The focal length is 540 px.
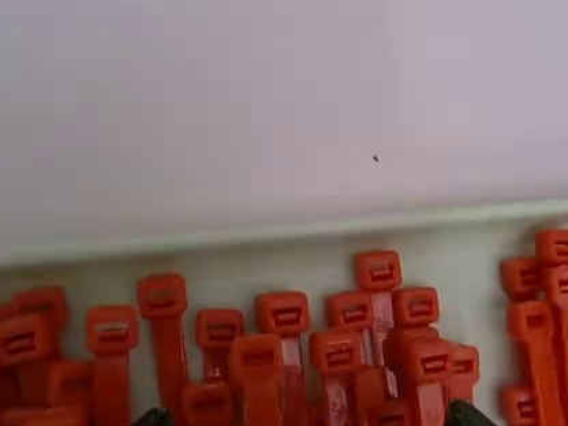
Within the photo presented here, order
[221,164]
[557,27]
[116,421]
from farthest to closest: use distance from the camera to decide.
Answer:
[557,27]
[221,164]
[116,421]

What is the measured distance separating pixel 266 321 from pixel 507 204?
0.227 feet

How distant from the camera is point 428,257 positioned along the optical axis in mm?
119

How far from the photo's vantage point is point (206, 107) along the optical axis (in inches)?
4.92

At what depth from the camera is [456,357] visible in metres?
0.112

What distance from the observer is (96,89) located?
0.122m

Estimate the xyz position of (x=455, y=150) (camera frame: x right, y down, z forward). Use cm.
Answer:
(4.3, -1.5, 13.2)

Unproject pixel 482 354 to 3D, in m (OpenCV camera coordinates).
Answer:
(0.045, 0.032, 0.117)

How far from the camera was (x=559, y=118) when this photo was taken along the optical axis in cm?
13.9

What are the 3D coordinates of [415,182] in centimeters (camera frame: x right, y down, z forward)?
(3.2, -0.7, 12.9)

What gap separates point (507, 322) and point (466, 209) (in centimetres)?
2.9

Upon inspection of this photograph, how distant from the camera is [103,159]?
0.119 meters

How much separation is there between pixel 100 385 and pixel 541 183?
0.372 ft

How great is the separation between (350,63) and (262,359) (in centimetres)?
7.5

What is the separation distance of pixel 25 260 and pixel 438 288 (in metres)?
0.086

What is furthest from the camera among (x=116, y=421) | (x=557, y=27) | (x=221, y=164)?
(x=557, y=27)

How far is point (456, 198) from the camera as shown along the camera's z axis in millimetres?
130

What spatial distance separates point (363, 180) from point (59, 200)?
6.8 centimetres

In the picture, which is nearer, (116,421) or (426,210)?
(116,421)

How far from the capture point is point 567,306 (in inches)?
4.39

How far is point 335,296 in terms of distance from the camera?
0.112 metres

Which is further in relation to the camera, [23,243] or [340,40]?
[340,40]

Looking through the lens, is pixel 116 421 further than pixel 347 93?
No
